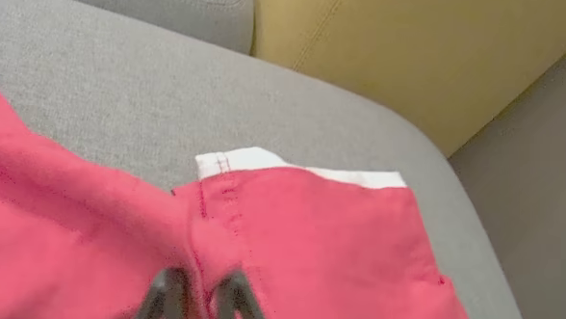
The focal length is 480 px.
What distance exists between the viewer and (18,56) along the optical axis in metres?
0.29

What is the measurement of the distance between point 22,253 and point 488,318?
1.102 feet

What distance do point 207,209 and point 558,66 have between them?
531 millimetres

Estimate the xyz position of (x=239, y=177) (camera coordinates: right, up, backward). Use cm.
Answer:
(-2.4, -1.0, -26.2)

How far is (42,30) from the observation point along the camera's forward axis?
0.33m

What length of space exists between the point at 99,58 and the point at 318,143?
0.18 metres

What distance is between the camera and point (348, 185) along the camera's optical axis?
0.30 metres

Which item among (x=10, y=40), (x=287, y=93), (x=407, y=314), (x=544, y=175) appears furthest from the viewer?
(x=544, y=175)

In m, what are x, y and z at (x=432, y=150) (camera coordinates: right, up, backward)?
(0.145, 0.006, -0.512)

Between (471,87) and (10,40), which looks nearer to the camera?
(10,40)

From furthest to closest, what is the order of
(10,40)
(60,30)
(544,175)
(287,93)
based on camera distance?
(544,175) → (287,93) → (60,30) → (10,40)

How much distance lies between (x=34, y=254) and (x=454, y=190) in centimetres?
41.7

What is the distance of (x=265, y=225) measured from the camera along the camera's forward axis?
0.25 m

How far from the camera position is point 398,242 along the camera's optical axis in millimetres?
292

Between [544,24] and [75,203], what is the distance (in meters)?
0.56

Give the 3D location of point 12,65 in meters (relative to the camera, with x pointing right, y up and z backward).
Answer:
(-0.166, 0.060, -0.283)

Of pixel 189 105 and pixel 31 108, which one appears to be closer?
pixel 31 108

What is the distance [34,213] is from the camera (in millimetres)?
141

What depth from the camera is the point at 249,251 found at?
0.770 ft

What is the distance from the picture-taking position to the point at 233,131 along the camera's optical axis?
0.34 m

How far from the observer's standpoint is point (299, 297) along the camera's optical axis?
22.1 cm

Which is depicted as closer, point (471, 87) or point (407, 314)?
point (407, 314)

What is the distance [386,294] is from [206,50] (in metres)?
0.25
